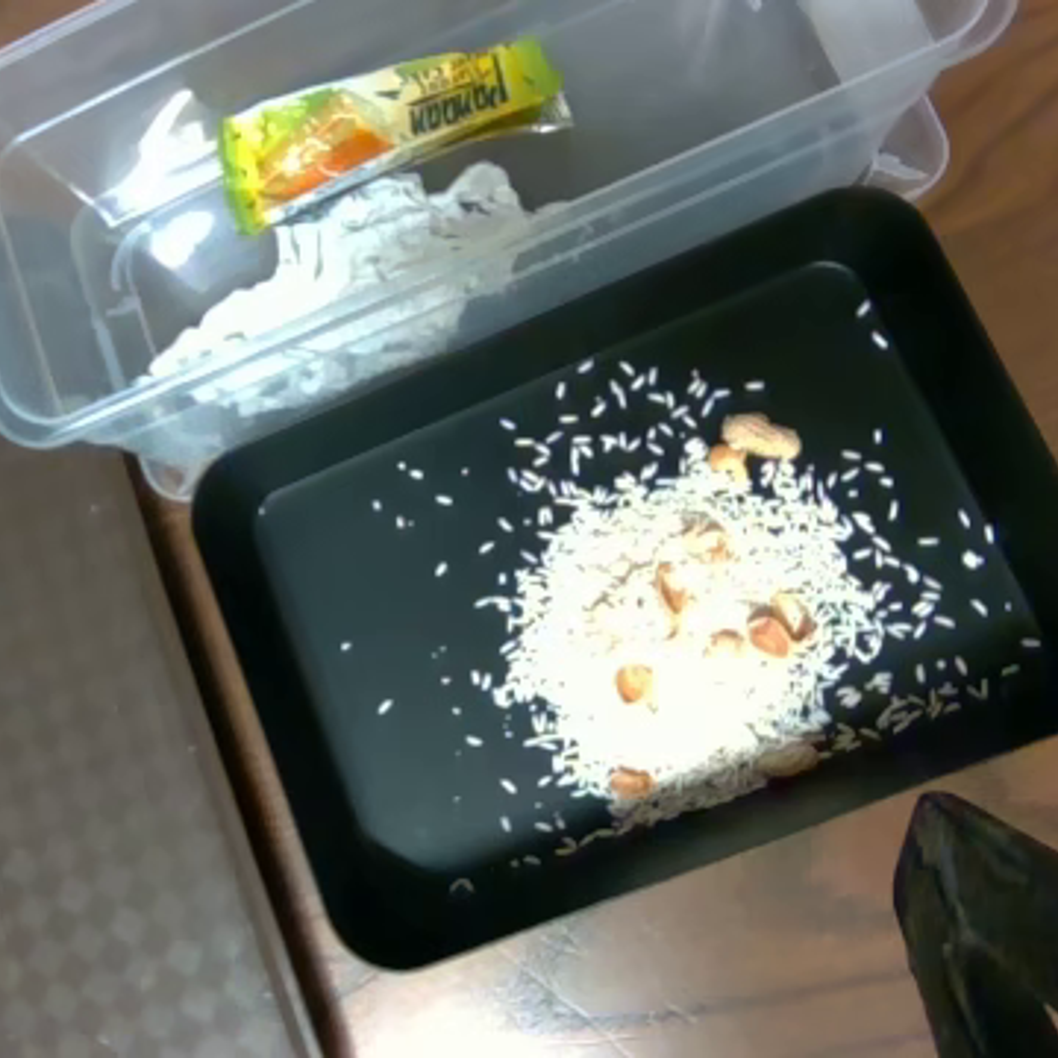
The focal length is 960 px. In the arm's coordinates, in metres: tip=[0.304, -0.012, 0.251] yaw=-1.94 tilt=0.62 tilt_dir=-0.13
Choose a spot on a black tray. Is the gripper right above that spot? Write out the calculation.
Black tray: at (812, 307)
Spot straight below the gripper: (537, 742)
Offset right in the picture ≈ 0.104 m
Offset up in the picture ≈ 0.159 m
Picture right, in the arm's axes = (cos(yaw), sin(yaw)) = (cos(-1.94), sin(-1.94)) = (-0.361, -0.933)
Picture up, in the arm's axes = (-sin(yaw), cos(yaw)) = (0.933, -0.361)
Move = offset right * picture right + offset up * picture up = 0.104 * (-0.361, -0.933) + 0.159 * (0.933, -0.361) = (0.111, -0.154) m
Target = tip + move = (0.304, -0.012) + (0.111, -0.154) = (0.415, -0.166) m
Length of the move = sqrt(0.111^2 + (-0.154)^2) = 0.190 m
Lined up (within 0.02 m)? 0.190 >= 0.02, so no
